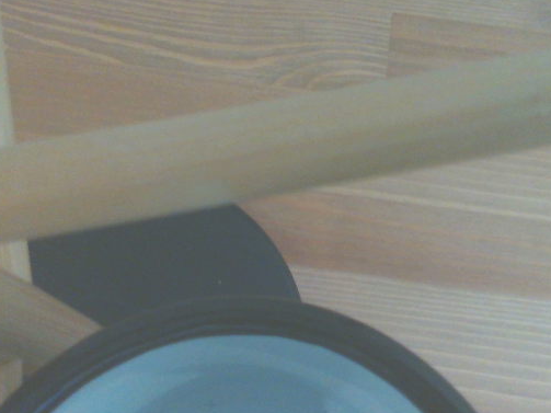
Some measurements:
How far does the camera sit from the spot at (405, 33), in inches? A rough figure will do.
12 inches
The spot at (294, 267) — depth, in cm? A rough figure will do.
28 centimetres
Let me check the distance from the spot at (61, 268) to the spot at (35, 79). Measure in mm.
90 millimetres
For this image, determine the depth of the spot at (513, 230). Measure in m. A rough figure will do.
0.29 metres
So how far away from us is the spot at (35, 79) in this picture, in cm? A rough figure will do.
30 centimetres
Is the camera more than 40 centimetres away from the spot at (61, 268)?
No
